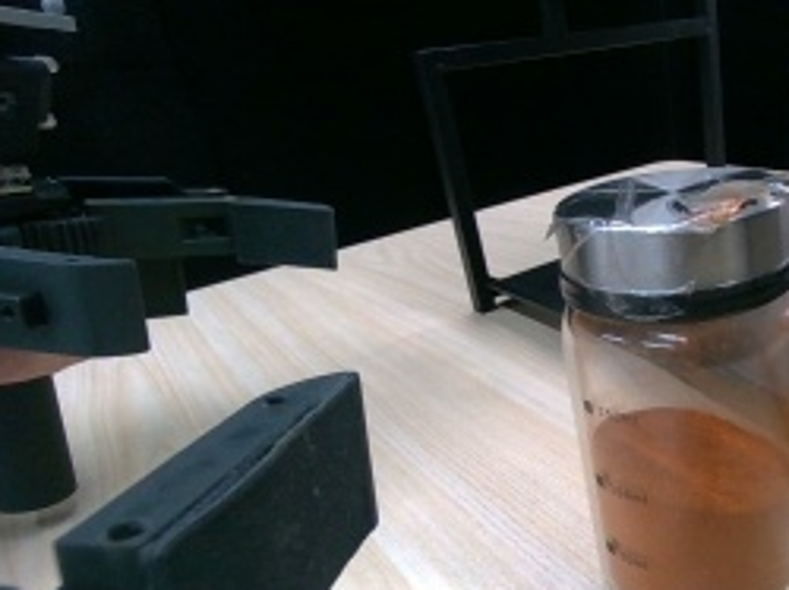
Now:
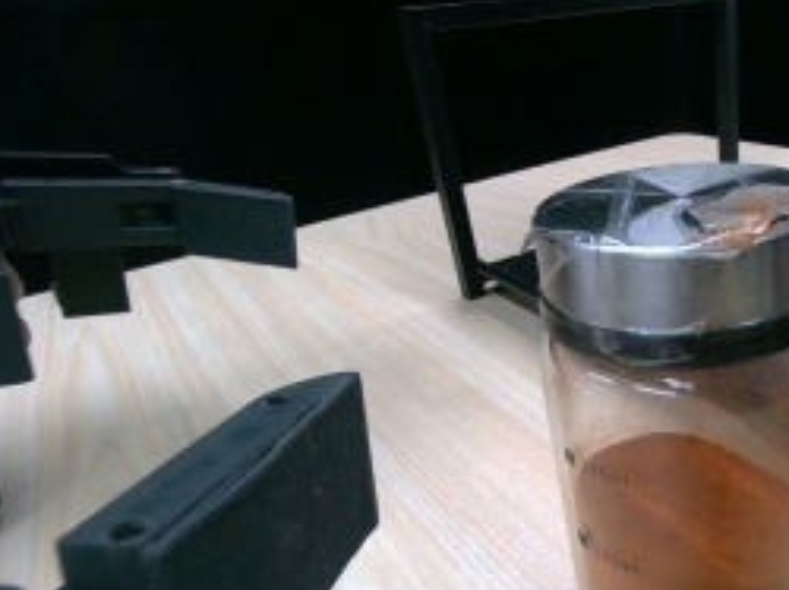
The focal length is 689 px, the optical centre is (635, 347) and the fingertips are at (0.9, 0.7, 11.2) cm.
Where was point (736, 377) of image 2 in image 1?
[721, 330]
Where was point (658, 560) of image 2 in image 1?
[662, 491]
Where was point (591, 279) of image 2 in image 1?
[604, 254]
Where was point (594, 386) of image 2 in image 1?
[607, 346]
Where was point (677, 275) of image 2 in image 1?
[671, 246]
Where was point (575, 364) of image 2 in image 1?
[590, 330]
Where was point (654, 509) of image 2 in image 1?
[658, 448]
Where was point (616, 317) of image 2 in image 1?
[624, 283]
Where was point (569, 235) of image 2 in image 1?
[585, 221]
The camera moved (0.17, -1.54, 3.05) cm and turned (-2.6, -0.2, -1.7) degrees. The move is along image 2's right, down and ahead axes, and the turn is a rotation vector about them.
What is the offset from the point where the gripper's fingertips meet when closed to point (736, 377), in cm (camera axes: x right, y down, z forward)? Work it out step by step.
Same point in image 1: (721, 330)
Lens distortion: small
Without the rotation = (721, 330) rotated by (2.6, 0.2, 1.7) degrees = (725, 301)
Disparity in y = 301 - 377 = -76 px
Pixels from centre = 301 - 347 = -46 px
Depth = (focal length · move down - pixels from centre · move ahead) / disparity = (689 · (-1.54) - (-46) · 3.05) / (-76) = (-1061.06 - (-140.3)) / (-76) = -920.76 / (-76) = 12.1 cm
Right of the camera = (x - centre x) · depth / focal length = (736 - 635) · 12.1 / 689 = 1.8 cm
Down from the camera = (y - centre y) · depth / focal length = (377 - 347) · 12.1 / 689 = 0.5 cm
Offset = (right, down, depth) - fingertips = (1.8, 0.5, 12.1) - (0.9, 0.7, 11.2) = (0.9, -0.2, 0.9) cm
Between the fingers? maybe
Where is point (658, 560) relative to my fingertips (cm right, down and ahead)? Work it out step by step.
Same point in image 1: (662, 491)
Lens distortion: small
Without the rotation = (662, 491) rotated by (2.6, 0.2, 1.7) degrees = (660, 459)
Disparity in y = 459 - 560 = -101 px
Pixels from centre = 459 - 347 = 112 px
Depth = (focal length · move down - pixels from centre · move ahead) / disparity = (689 · (-1.54) - 112 · 3.05) / (-101) = (-1061.06 - 341.6) / (-101) = -1402.66 / (-101) = 13.9 cm
Right of the camera = (x - centre x) · depth / focal length = (658 - 635) · 13.9 / 689 = 0.5 cm
Down from the camera = (y - centre y) · depth / focal length = (560 - 347) · 13.9 / 689 = 4.3 cm
Offset = (right, down, depth) - fingertips = (0.5, 4.3, 13.9) - (0.9, 0.7, 11.2) = (-0.4, 3.6, 2.7) cm
Between the fingers? no
